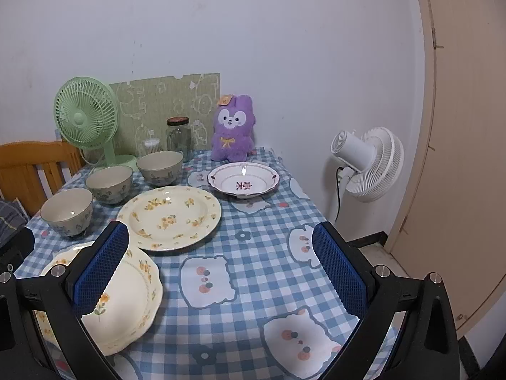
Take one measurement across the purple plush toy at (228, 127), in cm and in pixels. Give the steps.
Physical size ≈ 11.9 cm
Edges: (214, 127), (252, 129)
Apparent size = √((252 - 214)² + (129 - 127)²) = 38 px
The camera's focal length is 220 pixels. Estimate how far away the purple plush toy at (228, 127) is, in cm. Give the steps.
Depth = focal length × physical size / apparent size = 220 × 11.9 / 38 = 68.9 cm
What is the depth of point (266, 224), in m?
0.408
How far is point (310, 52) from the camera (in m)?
0.691
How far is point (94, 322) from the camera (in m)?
0.200
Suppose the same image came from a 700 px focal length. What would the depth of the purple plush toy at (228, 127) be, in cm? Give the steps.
Depth = focal length × physical size / apparent size = 700 × 11.9 / 38 = 219.2 cm
